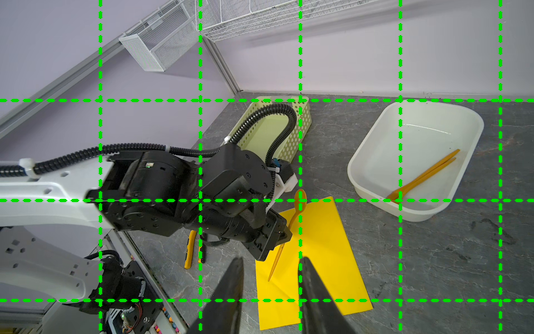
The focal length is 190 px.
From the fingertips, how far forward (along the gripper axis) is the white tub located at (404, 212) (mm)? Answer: 179 mm
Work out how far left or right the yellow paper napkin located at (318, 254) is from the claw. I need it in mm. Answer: right 100 mm
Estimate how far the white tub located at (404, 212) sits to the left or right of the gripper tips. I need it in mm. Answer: right 228 mm
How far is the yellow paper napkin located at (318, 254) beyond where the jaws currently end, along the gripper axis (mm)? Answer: 194 mm
